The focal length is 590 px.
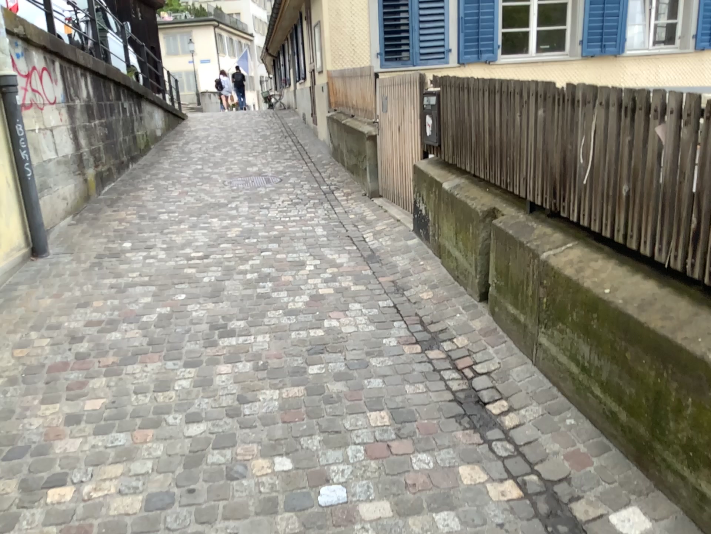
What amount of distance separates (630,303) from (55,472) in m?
2.19

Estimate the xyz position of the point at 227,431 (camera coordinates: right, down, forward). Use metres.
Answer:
(-0.50, 0.68, 2.42)

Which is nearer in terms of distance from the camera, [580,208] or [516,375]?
[580,208]

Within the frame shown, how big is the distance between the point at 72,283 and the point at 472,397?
2.92 m

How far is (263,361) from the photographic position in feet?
9.76

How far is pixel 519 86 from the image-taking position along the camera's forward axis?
291 cm

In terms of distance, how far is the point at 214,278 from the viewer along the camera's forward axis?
414 centimetres

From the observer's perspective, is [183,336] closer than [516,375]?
No

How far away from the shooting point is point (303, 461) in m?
2.22

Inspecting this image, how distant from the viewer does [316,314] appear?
352 cm

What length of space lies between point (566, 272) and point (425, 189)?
2167 mm

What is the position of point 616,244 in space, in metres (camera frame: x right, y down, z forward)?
(1.11, -0.09, 2.43)

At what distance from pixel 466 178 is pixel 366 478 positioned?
7.60 ft

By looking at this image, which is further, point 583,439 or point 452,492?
point 583,439

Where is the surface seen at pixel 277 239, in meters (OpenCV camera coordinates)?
(-0.61, -0.24, 4.96)

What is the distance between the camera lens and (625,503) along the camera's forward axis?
1.94 m

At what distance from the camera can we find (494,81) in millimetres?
3176

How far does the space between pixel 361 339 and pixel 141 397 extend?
1.15 metres

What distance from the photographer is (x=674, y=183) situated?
1.95 m

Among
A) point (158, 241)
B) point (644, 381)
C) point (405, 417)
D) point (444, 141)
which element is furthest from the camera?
point (158, 241)

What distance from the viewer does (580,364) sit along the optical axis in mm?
2340

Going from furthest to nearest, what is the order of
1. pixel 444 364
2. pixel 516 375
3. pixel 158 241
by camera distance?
pixel 158 241 > pixel 444 364 > pixel 516 375

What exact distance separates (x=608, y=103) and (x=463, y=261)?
1.59 m
